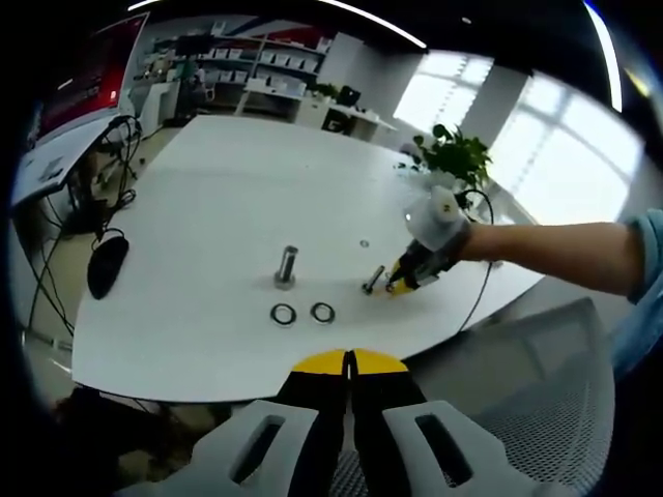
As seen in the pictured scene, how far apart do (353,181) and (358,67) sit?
17.099ft

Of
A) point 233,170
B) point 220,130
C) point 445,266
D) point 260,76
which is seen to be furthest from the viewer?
point 260,76

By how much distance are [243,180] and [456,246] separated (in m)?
0.478

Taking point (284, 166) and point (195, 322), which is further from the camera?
point (284, 166)

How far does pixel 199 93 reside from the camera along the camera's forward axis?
2.550 metres

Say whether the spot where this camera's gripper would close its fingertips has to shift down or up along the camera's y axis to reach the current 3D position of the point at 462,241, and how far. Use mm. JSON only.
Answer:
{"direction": "up", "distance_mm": 65}

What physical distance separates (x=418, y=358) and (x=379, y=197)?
501 mm

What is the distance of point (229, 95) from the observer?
3.165m

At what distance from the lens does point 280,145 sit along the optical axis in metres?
0.725

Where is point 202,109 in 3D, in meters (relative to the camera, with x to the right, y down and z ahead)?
(-2.732, -2.765, 2.878)

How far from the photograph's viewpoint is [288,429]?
48 millimetres

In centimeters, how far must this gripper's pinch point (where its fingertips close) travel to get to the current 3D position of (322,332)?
17.4

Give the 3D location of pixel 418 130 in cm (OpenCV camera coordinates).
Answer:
(138.3, -228.2, 349.8)

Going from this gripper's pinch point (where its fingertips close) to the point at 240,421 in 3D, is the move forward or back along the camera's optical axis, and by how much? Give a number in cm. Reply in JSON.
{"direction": "back", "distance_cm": 7.7}

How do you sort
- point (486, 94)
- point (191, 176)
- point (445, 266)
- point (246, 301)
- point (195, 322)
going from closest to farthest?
point (195, 322) < point (246, 301) < point (445, 266) < point (191, 176) < point (486, 94)

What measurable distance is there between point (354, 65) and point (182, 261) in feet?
18.572

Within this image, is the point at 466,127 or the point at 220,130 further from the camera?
the point at 466,127

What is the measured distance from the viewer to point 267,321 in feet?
0.878

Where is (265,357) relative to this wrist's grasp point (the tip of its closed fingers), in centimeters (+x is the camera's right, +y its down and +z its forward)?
(-9.2, 7.7, 10.7)

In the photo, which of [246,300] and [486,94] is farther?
[486,94]

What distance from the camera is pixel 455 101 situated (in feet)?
8.807

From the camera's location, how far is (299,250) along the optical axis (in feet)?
1.253

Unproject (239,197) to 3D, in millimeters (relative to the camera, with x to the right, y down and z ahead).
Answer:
(-227, -120, 428)

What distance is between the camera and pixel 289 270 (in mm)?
298

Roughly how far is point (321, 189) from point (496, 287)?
23.95 inches

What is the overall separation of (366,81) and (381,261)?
5565 mm

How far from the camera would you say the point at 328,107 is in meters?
2.588
